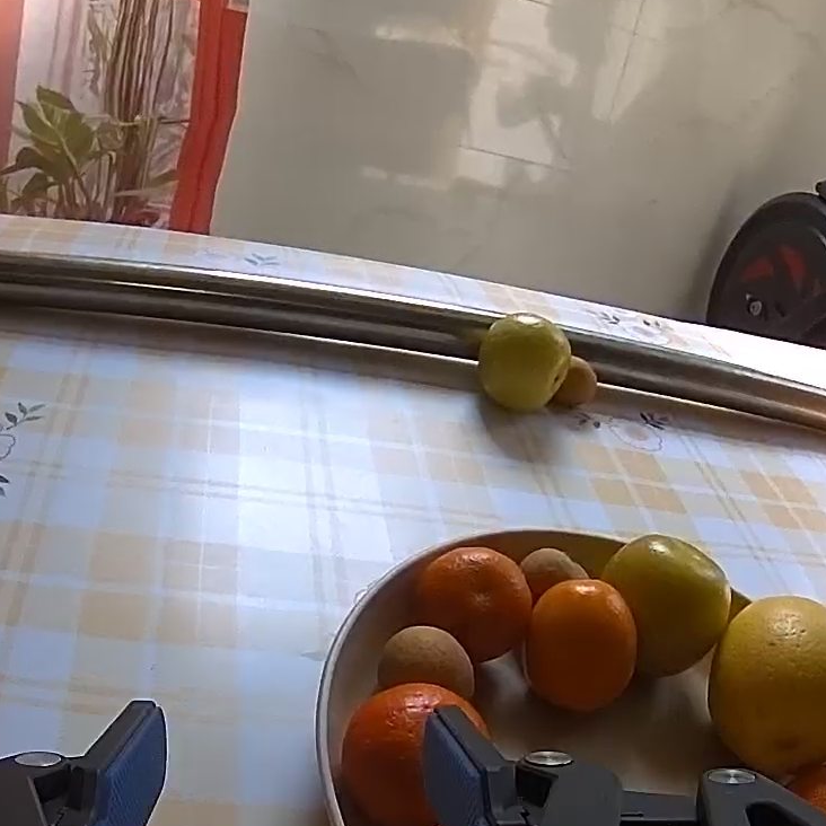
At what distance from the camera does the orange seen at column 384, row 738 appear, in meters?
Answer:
0.199m
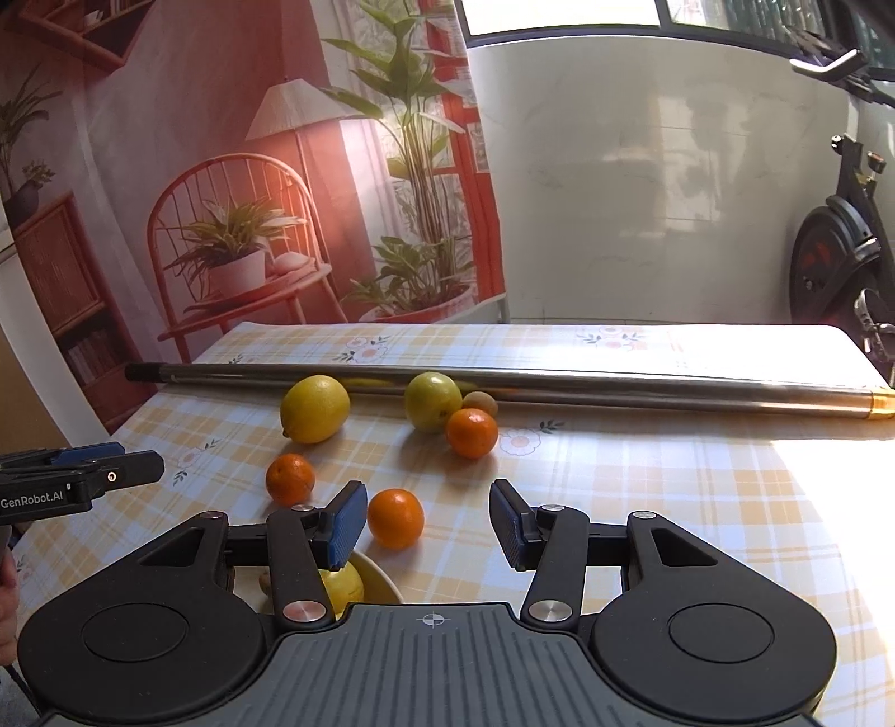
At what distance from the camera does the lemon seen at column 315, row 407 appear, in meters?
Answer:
0.334m
